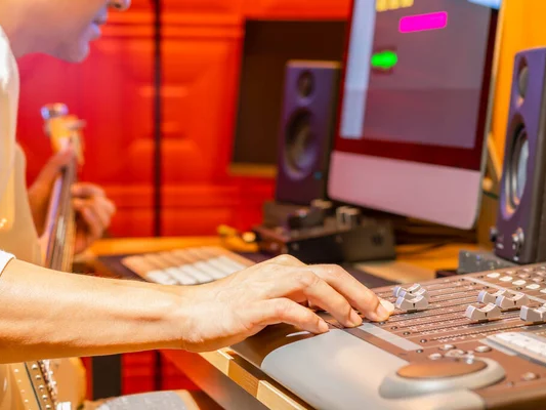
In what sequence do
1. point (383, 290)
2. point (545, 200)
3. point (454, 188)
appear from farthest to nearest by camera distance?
point (454, 188) → point (545, 200) → point (383, 290)

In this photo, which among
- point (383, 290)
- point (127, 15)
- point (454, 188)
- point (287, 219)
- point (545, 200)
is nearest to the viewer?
point (383, 290)

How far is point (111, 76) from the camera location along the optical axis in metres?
2.49

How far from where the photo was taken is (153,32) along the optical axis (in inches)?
97.2

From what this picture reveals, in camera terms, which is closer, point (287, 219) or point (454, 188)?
point (454, 188)

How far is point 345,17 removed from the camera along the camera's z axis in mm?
2493

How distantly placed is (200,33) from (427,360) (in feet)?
6.80

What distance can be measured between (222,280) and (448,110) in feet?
2.28

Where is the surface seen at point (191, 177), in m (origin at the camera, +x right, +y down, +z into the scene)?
(-0.27, -0.09, 2.60)

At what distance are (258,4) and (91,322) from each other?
200 cm

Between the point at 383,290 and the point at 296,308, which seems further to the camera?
the point at 383,290

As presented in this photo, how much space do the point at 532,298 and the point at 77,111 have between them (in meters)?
1.96

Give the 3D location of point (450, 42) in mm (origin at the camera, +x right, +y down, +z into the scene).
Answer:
(299, -274, 1303)

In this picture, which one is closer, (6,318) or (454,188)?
(6,318)

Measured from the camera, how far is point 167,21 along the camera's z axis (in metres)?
2.51

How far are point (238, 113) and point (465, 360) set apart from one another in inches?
65.6

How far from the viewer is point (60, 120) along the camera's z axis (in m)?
1.91

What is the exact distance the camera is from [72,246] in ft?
5.24

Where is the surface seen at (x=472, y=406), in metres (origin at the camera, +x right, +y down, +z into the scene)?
(0.14, 0.14, 0.53)

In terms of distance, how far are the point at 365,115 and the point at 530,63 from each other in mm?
544

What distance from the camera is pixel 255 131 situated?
7.23 ft

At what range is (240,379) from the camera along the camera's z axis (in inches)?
31.0

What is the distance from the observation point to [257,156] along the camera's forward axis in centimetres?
221
